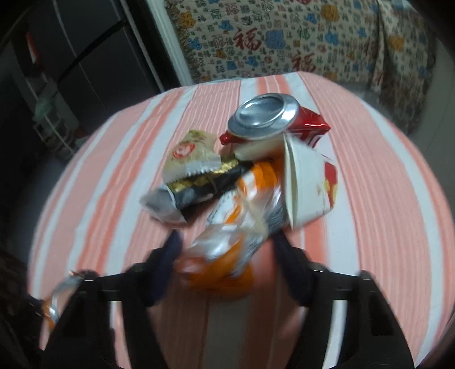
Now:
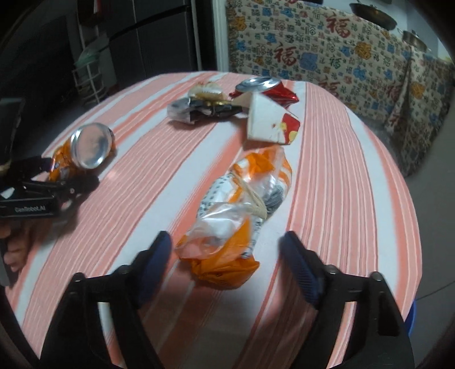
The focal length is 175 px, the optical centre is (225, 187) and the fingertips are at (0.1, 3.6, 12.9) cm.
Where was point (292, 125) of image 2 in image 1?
[333, 177]
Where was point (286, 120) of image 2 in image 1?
[327, 174]
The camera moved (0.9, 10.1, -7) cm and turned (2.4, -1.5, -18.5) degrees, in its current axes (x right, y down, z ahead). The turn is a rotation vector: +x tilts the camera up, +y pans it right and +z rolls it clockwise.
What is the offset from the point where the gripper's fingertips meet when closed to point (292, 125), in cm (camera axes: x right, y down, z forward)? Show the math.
Same point in image 1: (333, 177)
Lens distortion: too large to triangulate
Estimated depth ≈ 18.5 cm
Right of the camera ≈ 7.8 cm
Down from the camera ≈ -7.3 cm
From the fingertips = (right, down, depth) - fingertips = (7.8, -7.3, 18.5) - (0.1, 3.6, 12.9) = (7.7, -10.9, 5.6) cm
Between the fingers? no
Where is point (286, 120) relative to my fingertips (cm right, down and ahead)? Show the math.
Same point in image 1: (327, 174)
Lens distortion: too large to triangulate
Estimated depth ≈ 18.0 cm
Right of the camera ≈ 6.8 cm
Down from the camera ≈ -7.6 cm
From the fingertips = (right, down, depth) - fingertips = (6.8, -7.6, 18.0) - (0.1, 3.6, 12.9) = (6.7, -11.2, 5.1) cm
Between the fingers? no
